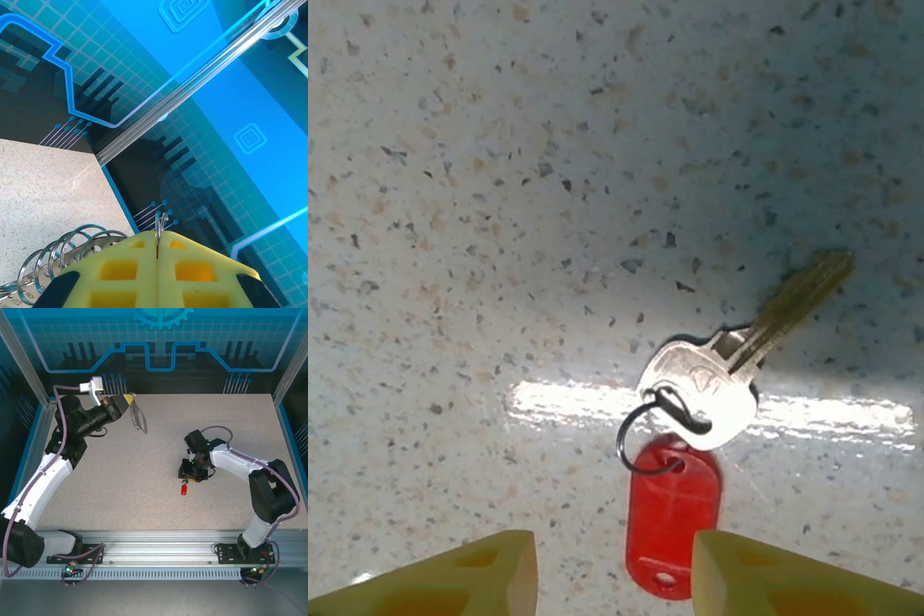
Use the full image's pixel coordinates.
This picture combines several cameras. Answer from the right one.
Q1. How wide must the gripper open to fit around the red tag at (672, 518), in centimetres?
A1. 2.2 centimetres

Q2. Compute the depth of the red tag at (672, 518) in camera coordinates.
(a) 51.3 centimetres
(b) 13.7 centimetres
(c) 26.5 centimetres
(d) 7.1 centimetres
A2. (b) 13.7 centimetres

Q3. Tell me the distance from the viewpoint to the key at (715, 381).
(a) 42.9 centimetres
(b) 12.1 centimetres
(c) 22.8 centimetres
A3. (b) 12.1 centimetres

